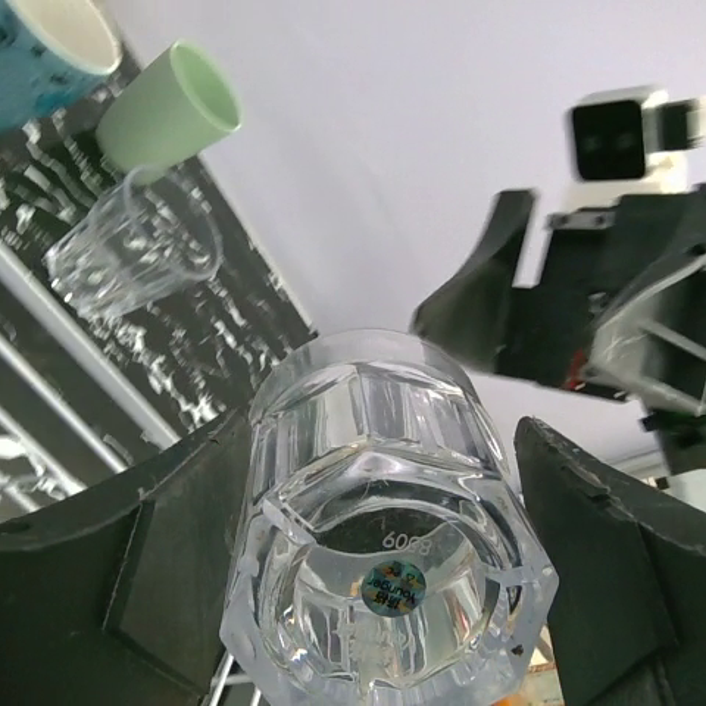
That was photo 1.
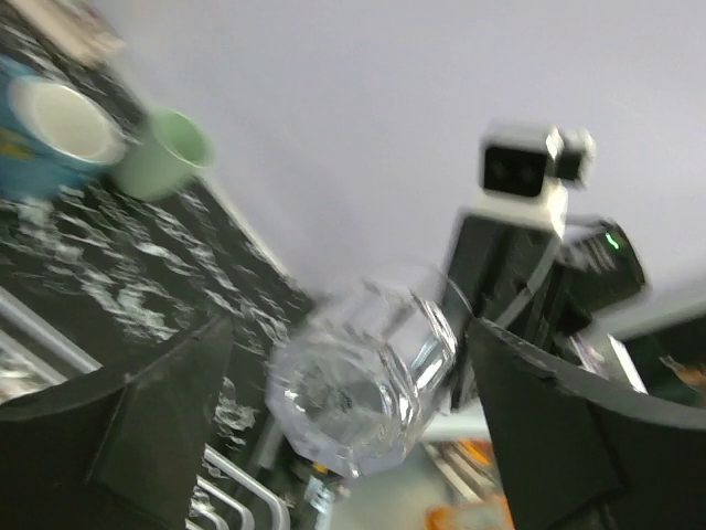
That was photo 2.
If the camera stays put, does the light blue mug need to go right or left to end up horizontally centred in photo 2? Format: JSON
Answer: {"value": "right"}
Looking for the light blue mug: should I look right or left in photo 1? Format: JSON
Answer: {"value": "left"}
